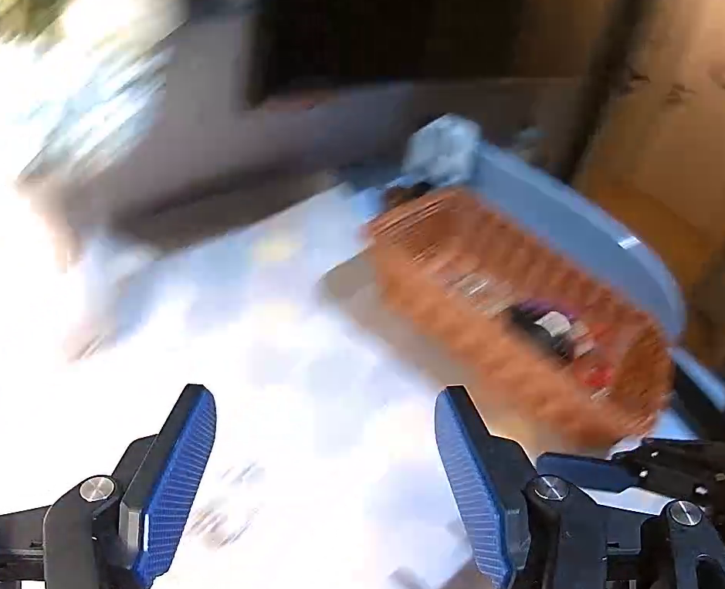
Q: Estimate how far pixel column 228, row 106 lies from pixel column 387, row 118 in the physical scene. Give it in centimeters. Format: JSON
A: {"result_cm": 26.2}
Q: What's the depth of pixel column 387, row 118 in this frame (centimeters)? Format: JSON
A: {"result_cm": 60.2}
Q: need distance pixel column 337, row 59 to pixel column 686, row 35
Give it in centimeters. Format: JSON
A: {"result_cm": 372.0}
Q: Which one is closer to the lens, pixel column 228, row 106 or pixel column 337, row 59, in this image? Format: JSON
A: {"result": "pixel column 337, row 59"}
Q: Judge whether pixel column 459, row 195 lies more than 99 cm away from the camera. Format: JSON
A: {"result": false}
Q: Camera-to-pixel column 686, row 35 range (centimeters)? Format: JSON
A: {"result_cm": 254.0}
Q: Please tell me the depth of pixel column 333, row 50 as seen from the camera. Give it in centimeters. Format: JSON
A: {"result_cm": 31.8}
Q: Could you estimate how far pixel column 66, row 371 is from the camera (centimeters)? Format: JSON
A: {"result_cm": 28.5}
